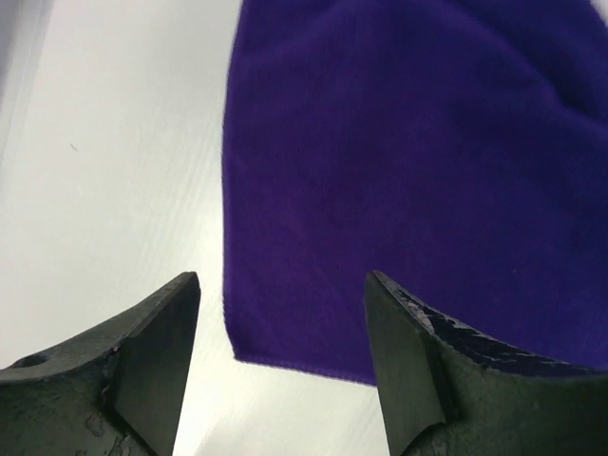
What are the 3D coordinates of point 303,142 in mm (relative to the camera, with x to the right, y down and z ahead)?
(-1, -51, 245)

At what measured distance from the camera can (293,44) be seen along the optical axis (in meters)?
0.23

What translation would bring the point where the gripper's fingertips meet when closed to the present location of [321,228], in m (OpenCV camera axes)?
(0.019, -0.019, 0.104)

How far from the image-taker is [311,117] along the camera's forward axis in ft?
0.79

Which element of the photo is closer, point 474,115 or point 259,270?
point 474,115

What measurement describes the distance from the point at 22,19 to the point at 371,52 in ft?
0.80

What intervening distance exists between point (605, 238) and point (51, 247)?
0.35 metres

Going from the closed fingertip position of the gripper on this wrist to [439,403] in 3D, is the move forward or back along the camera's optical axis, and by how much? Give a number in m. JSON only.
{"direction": "back", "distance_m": 0.071}

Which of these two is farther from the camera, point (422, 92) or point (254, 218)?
point (254, 218)

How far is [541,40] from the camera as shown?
8.44 inches

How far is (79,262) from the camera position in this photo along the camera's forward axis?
288 mm

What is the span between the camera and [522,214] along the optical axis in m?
0.23

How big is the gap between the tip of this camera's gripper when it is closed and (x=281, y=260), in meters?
0.11

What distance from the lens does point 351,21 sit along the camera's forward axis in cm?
22.7

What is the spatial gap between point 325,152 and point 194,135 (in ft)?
0.27

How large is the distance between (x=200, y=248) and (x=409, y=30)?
0.590ft

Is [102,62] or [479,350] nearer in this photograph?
[479,350]

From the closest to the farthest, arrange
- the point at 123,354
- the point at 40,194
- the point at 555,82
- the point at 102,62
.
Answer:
the point at 123,354, the point at 555,82, the point at 102,62, the point at 40,194

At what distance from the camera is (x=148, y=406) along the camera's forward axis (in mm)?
91

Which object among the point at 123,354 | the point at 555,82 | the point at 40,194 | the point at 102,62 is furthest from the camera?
the point at 40,194

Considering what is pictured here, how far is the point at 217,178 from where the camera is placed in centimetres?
25.8

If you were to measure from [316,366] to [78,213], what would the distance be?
0.642ft

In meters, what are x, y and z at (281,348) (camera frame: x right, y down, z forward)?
(-0.015, 0.080, 0.274)

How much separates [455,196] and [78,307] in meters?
0.27

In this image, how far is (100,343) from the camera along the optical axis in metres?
0.08

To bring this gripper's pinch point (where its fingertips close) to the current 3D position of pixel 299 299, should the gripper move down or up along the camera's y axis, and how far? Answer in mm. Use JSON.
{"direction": "down", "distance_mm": 27}

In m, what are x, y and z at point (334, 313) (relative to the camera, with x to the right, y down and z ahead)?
(0.019, 0.055, 0.262)
